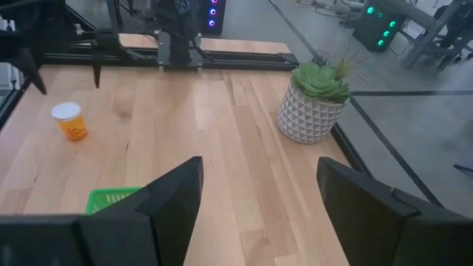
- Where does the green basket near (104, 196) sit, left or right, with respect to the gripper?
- Should be left.
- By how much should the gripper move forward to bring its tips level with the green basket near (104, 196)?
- About 20.0 cm.
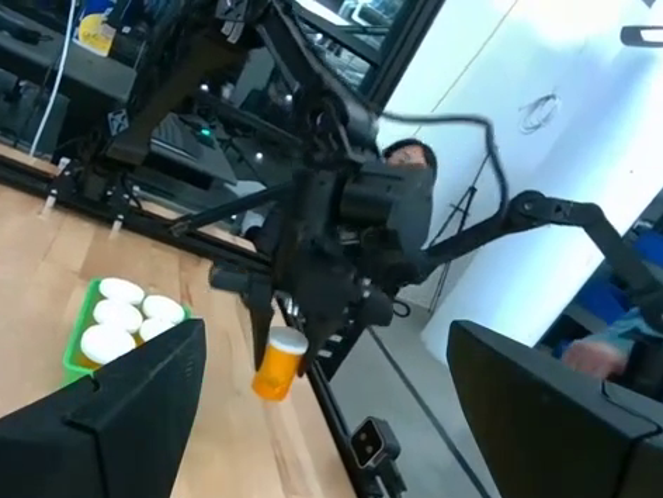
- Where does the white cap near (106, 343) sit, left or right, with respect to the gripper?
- Should be left.
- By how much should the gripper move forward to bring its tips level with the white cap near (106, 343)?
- About 24.4 cm.
